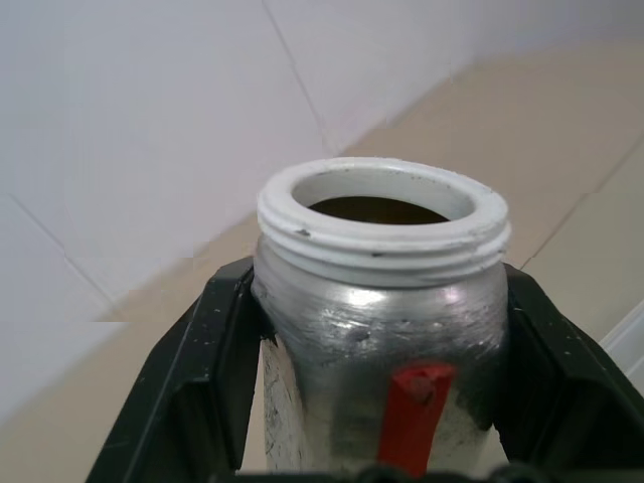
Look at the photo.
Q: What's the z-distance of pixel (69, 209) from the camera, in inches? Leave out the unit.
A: 16.7
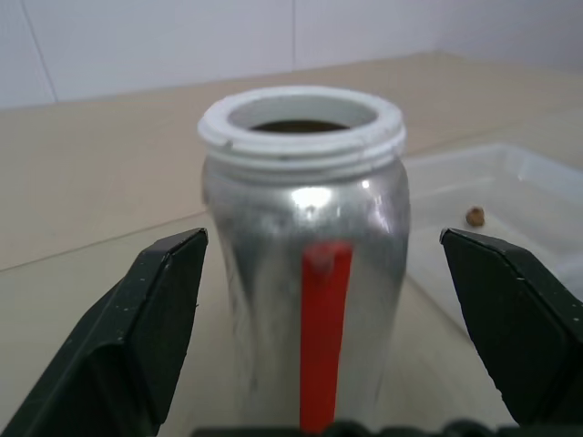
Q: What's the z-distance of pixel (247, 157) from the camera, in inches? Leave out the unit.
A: 2.8
